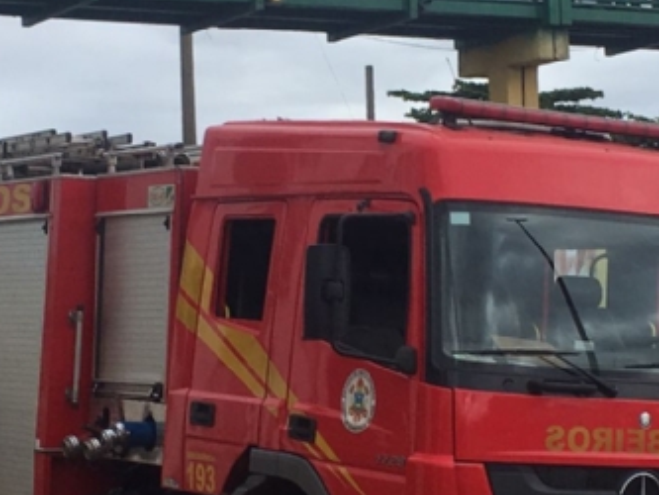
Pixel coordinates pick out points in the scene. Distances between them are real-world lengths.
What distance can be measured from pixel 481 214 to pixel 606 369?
857mm

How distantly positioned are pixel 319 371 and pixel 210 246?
47.7 inches

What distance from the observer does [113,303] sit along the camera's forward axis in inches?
397

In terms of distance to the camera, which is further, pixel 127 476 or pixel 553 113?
pixel 127 476

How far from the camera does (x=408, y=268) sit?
25.5 feet

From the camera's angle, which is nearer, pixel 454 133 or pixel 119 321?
pixel 454 133

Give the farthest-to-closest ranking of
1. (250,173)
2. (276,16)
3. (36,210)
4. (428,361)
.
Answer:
(276,16), (36,210), (250,173), (428,361)

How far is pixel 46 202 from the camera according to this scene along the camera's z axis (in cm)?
1045

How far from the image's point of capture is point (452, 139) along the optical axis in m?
7.95

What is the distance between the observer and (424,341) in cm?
760

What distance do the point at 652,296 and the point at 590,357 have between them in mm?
473

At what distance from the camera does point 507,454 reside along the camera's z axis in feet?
24.6

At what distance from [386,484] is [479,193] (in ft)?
4.34

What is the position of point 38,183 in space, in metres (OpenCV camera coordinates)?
(-1.70, -0.38, 10.56)

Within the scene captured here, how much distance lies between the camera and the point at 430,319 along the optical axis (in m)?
7.60

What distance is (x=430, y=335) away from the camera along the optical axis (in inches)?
299

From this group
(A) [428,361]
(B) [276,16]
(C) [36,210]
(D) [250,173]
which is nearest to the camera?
(A) [428,361]

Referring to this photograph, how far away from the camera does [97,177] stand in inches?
407

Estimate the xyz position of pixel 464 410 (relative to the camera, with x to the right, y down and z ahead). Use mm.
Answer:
(559, 679, 7487)

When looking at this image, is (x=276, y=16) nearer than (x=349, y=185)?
No

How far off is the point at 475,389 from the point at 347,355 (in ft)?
2.38

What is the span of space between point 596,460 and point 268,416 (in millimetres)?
1670

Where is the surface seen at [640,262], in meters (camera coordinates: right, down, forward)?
(1.39, 0.07, 8.06)
